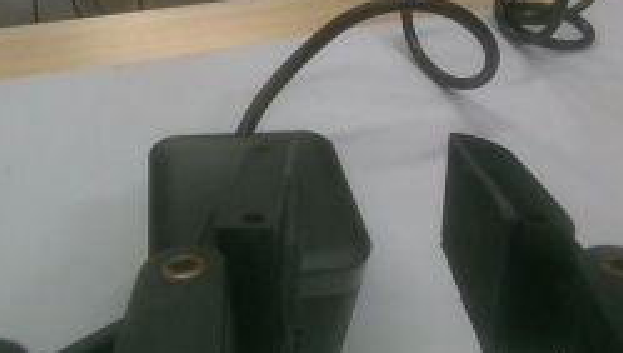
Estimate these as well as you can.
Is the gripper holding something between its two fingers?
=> No, the space between the two fingers is empty.
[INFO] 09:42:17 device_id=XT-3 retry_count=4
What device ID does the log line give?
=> XT-3
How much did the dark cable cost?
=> Can't tell from the photo.
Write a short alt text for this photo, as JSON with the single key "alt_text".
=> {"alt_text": "Two dark gripper fingers above a pale surface, with a dark box-shaped object and a curling cable."}
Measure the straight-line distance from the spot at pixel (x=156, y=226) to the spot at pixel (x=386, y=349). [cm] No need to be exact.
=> 9
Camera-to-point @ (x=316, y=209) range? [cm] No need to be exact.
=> 16
